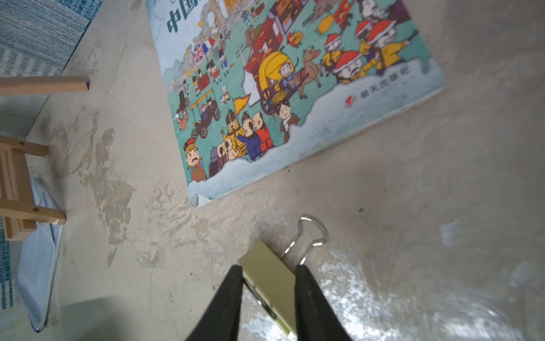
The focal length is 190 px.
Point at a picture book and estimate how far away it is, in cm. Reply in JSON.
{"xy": [282, 75], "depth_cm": 13.2}
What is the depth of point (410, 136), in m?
0.104
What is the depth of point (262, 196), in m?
0.147
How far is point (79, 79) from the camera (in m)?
0.290
